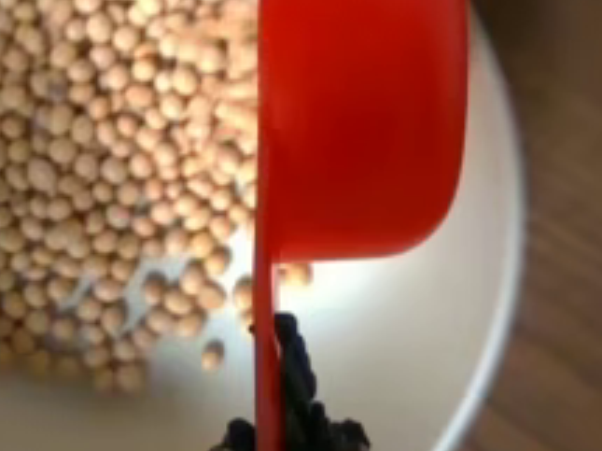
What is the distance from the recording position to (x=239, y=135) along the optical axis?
0.228 meters

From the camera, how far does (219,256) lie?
23.6cm

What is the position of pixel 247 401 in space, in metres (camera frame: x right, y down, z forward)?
(-0.014, 0.046, 0.240)

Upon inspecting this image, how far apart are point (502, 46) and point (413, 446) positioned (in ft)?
0.460

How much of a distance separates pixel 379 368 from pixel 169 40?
0.306 ft

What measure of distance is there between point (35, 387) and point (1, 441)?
0.059ft

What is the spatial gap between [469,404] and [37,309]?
4.43 inches

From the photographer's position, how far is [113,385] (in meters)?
0.240

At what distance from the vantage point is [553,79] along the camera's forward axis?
285 mm

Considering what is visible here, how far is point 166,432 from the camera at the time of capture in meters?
0.237

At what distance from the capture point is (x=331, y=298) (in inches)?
9.33

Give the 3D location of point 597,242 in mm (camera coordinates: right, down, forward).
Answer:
(95, 5, 297)

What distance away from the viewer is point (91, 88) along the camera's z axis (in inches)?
8.73

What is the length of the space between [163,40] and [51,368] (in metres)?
0.090

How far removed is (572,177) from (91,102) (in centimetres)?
15.6

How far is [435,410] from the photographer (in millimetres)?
193

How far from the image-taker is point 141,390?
24.2 cm

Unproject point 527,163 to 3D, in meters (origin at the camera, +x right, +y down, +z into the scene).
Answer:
(0.071, -0.020, 0.289)
